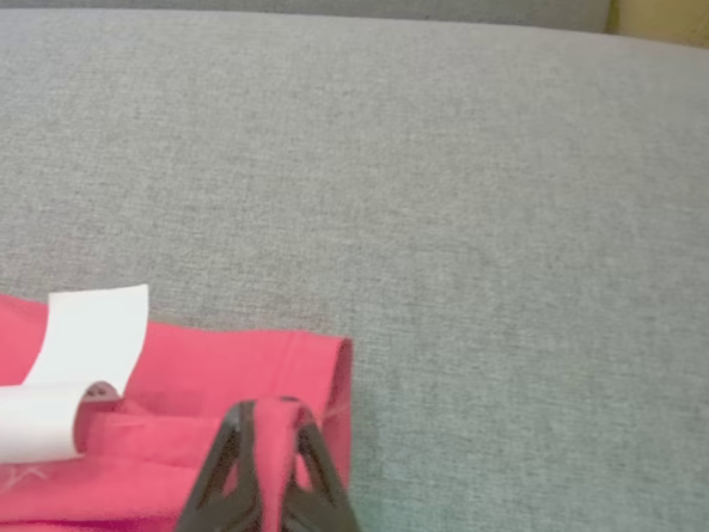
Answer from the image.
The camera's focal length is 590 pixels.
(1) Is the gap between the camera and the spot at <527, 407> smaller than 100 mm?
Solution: No.
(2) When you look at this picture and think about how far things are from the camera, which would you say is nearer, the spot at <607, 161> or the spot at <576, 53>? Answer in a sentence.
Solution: Comparing the spot at <607, 161> with the spot at <576, 53>, the nearer to the camera is the spot at <607, 161>.
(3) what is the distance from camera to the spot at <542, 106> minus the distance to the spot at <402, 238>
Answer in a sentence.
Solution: Depth-wise, the spot at <542, 106> exceeds the spot at <402, 238> by 55 mm.
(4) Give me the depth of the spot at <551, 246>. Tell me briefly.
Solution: The spot at <551, 246> is at a depth of 220 mm.
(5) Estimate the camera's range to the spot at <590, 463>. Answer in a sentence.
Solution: From the viewpoint of this photo, the spot at <590, 463> is 174 mm away.
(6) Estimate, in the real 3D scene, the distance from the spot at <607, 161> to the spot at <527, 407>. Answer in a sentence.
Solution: The 3D distance between the spot at <607, 161> and the spot at <527, 407> comes to 115 mm.
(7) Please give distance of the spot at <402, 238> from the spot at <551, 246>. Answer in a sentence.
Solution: The straight-line distance between the spot at <402, 238> and the spot at <551, 246> is 51 mm.
